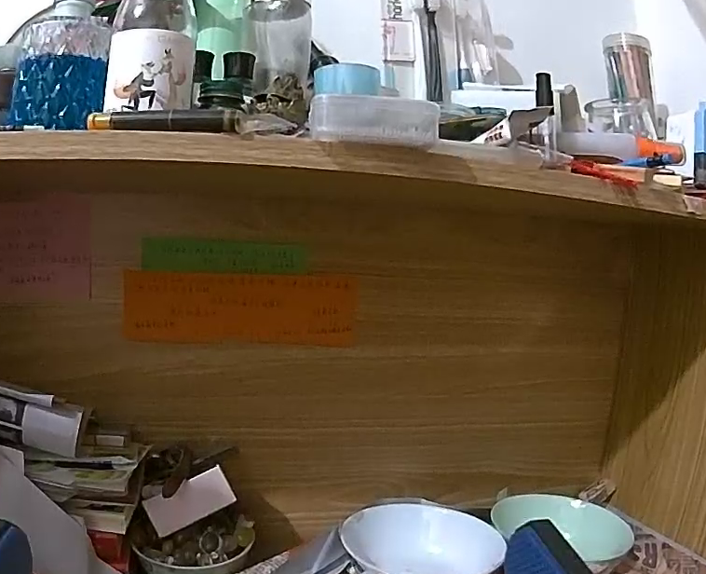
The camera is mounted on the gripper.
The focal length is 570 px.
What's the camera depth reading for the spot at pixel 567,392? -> Depth: 594 mm.
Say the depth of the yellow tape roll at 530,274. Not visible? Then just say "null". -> null
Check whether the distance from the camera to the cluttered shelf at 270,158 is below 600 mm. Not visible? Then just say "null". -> yes
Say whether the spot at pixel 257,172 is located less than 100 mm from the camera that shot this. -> no
